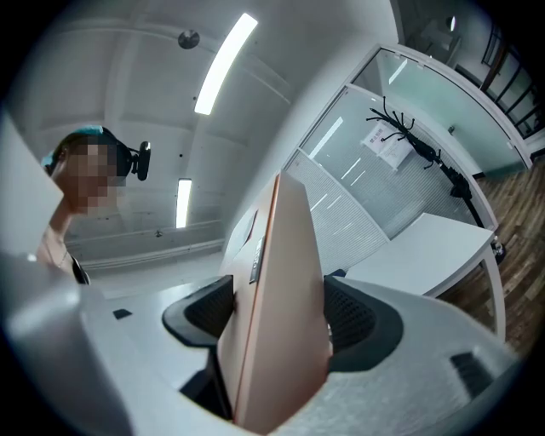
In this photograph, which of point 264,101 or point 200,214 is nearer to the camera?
point 264,101

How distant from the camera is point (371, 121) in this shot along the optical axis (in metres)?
1.012

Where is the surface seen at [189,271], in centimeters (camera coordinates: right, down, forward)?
(-211.2, 143.6, 274.1)

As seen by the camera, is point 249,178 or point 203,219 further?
point 203,219

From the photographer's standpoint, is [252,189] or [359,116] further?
[252,189]

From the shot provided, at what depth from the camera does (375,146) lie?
1049mm

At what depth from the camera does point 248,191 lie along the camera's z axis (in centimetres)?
249.5

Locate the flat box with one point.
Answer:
(277, 324)

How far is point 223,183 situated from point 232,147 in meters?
0.915

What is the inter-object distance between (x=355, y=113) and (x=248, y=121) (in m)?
1.826

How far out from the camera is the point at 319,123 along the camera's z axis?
1435 millimetres

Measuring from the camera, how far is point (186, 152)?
200.7 cm

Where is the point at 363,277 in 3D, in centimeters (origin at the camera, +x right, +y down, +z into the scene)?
(73.8, 52.1, 87.3)

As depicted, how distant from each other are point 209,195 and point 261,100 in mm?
2379

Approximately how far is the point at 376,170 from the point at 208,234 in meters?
3.870

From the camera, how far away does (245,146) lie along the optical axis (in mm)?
2498

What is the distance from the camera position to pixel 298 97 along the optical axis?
5.069ft

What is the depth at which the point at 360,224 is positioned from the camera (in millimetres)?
1253
